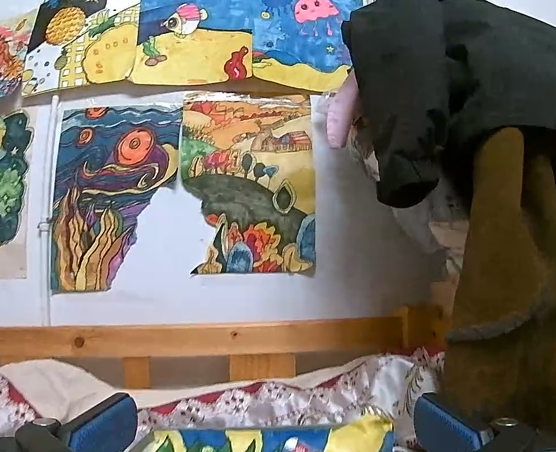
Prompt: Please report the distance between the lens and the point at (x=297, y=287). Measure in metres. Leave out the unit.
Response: 0.825

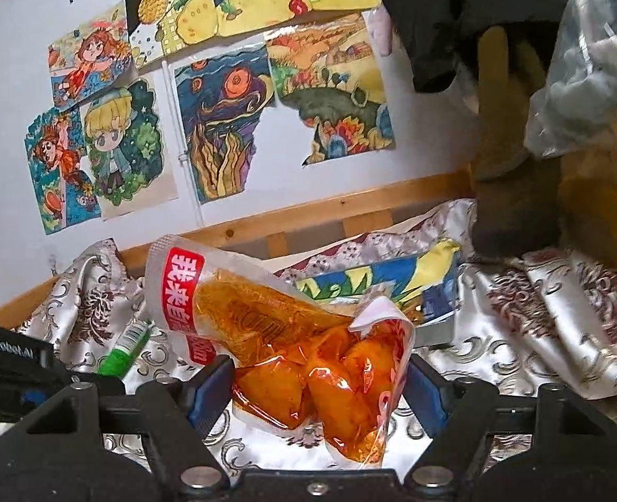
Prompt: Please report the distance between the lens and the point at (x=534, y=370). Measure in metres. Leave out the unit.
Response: 0.398

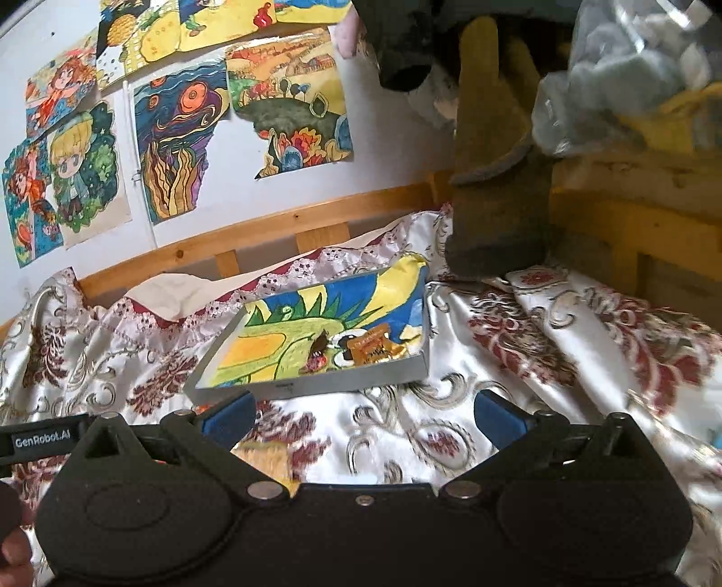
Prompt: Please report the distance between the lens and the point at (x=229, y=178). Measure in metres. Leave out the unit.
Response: 0.711

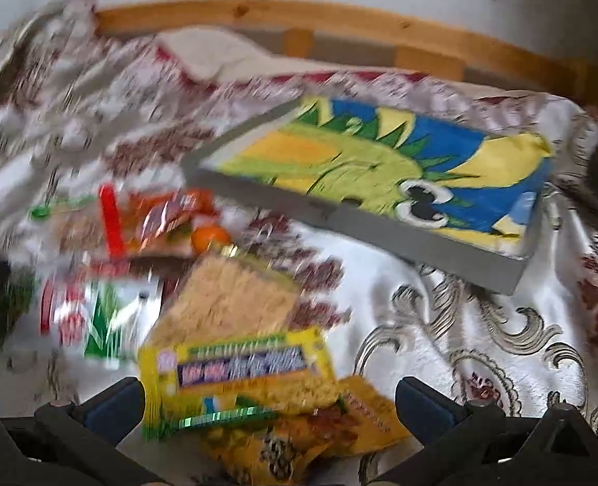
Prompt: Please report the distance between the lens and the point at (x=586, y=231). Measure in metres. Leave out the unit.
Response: 0.288

